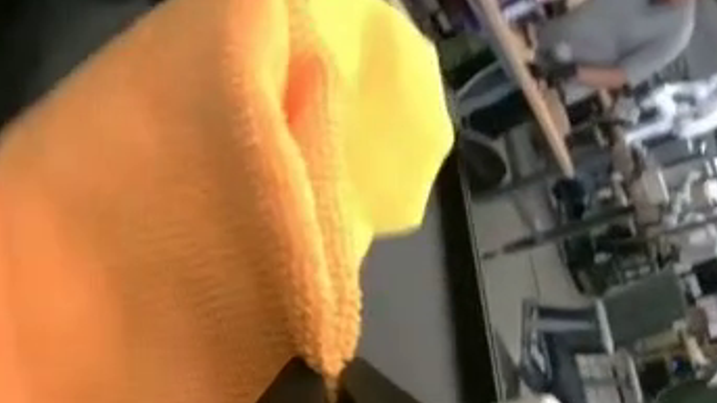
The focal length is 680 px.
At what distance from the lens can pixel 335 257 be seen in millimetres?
112

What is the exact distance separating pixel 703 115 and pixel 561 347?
1.291 meters

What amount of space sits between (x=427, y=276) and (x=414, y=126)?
0.159 m

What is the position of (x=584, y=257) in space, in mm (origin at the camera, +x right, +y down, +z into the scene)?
(1314, 346, 4228)

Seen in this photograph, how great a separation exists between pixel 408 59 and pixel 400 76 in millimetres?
12

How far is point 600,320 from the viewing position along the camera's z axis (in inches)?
118.33

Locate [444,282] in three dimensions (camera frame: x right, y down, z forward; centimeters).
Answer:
(6.7, 6.7, 56.0)

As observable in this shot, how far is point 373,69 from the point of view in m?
0.398

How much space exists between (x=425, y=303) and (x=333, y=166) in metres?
0.393

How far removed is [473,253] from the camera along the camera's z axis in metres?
0.596

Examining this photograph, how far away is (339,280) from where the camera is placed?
0.110 meters

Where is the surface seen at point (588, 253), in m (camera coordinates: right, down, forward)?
(1.327, 0.319, 4.198)

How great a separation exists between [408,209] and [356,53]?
0.096 metres

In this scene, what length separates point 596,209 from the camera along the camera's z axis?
384.9cm

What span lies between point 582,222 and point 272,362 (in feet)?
12.587

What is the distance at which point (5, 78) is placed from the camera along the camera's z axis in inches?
7.18

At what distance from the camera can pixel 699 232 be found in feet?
14.130

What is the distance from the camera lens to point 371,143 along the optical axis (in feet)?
1.313
